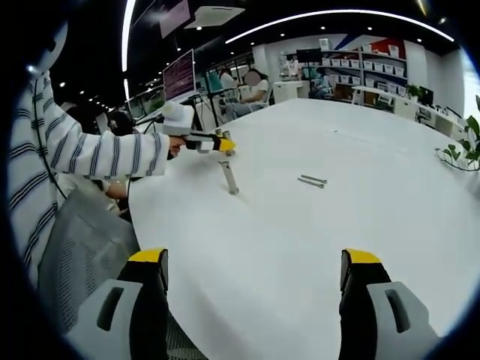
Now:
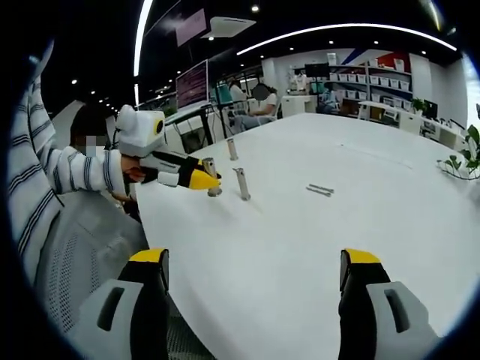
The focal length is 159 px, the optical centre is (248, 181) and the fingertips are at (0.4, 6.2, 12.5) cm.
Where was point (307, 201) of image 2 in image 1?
[299, 193]
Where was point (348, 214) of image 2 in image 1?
[343, 206]
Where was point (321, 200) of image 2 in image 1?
[314, 192]
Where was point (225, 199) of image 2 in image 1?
[214, 193]
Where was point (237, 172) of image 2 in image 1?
[223, 166]
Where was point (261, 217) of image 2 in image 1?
[251, 211]
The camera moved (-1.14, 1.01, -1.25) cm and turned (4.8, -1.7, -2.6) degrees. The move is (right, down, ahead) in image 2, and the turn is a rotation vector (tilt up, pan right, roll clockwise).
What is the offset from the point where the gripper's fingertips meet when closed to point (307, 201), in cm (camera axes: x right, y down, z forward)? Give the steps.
Match in image 1: (299, 193)
Lens distortion: small
With the camera's turn undone = (299, 193) rotated by (-4.8, 1.7, 2.6) degrees = (304, 209)
Disparity in y = 209 - 201 = 8 px, too small to triangulate
Depth ≈ 26.8 cm
Right of the camera ≈ 10.5 cm
Down from the camera ≈ 3.5 cm
From the fingertips = (right, down, depth) - fingertips = (10.5, 3.5, 26.8) - (0.4, 6.2, 12.5) = (10.1, -2.7, 14.3) cm
Is that point where the fingertips would close? no
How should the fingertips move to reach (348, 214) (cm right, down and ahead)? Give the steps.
Match in image 1: (343, 206)
Lens distortion: too large to triangulate
Depth ≈ 22.0 cm
Right of the camera ≈ 16.4 cm
Down from the camera ≈ 5.3 cm
From the fingertips = (right, down, depth) - fingertips = (16.4, 5.3, 22.0) - (0.4, 6.2, 12.5) = (16.0, -0.9, 9.5) cm
Is that point where the fingertips would close? no
